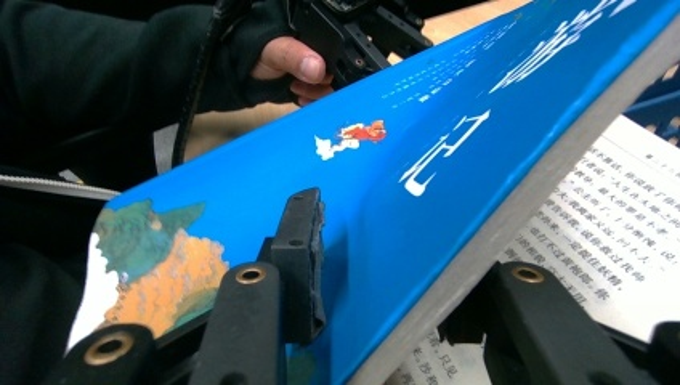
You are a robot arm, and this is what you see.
<question>Which sits further from the lens, the point at (270, 45) or the point at (69, 201)?</question>
<answer>the point at (69, 201)</answer>
<question>how far apart the point at (69, 201) and the point at (239, 336)
No need to be exact.</question>
<answer>343 mm</answer>
<question>What's the distance to the point at (324, 66) from the camera position? No need to be exact.</question>
<answer>242 mm</answer>
